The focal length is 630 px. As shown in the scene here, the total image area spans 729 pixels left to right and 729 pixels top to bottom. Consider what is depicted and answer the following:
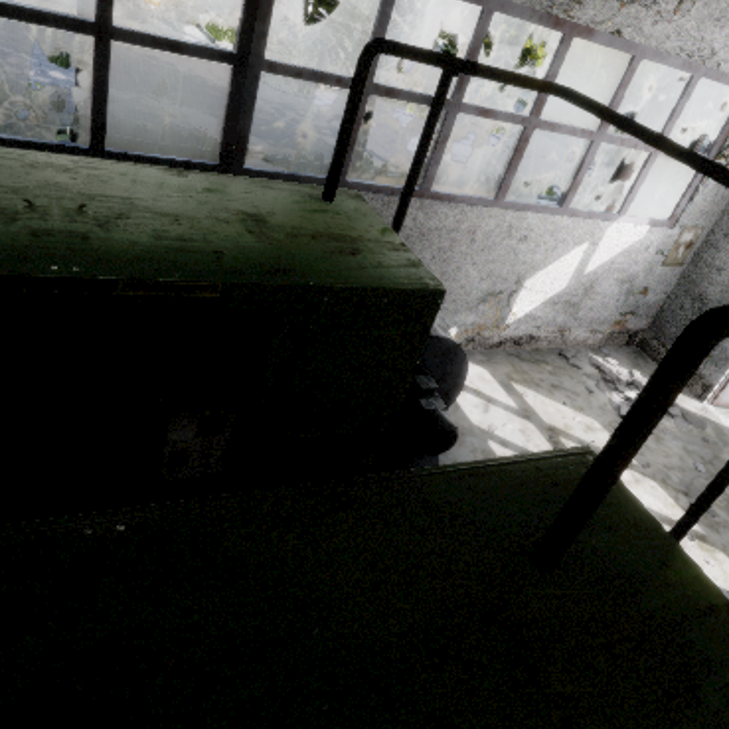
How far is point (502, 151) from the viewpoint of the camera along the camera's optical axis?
2413 centimetres

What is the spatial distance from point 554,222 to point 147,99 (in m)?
12.4

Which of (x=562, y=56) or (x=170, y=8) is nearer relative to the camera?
(x=562, y=56)

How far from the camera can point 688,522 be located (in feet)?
18.3

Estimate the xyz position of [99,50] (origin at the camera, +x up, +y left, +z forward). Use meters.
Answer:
(2.96, 2.48, 5.94)

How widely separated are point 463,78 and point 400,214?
2200mm

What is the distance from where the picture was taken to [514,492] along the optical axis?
3.60 meters

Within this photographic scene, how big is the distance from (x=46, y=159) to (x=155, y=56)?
18075 mm

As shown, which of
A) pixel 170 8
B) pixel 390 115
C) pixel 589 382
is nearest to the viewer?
pixel 589 382

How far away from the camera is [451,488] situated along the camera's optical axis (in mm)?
3474

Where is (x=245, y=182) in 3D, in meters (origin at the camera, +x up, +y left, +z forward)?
(1.77, 1.14, 6.13)

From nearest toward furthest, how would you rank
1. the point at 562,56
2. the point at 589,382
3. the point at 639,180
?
the point at 562,56 → the point at 639,180 → the point at 589,382

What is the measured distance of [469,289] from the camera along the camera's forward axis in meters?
9.94

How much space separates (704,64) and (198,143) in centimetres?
998

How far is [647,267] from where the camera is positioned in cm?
1147

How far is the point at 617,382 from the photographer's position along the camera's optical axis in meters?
11.5

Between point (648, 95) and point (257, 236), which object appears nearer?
point (257, 236)

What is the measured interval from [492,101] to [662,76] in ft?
74.4

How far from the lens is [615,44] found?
8.21m

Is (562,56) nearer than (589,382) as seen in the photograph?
Yes

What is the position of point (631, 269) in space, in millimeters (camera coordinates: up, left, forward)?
(1720, -4827, 11309)

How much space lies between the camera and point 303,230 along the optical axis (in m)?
5.63

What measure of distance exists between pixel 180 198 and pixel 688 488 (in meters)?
8.25
